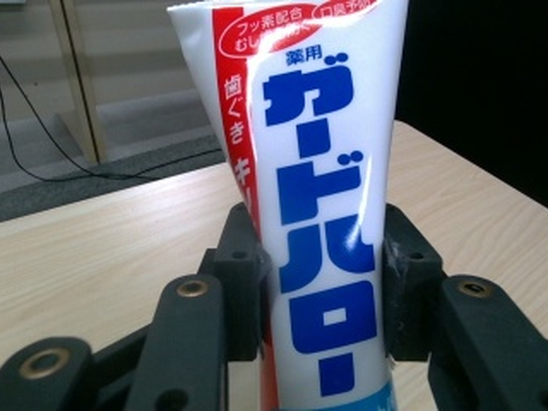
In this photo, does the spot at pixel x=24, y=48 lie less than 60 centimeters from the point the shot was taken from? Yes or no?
no

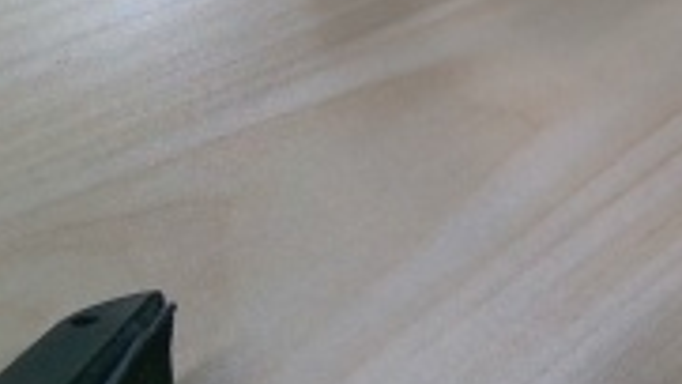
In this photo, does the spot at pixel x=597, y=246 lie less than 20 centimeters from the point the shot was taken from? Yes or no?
yes

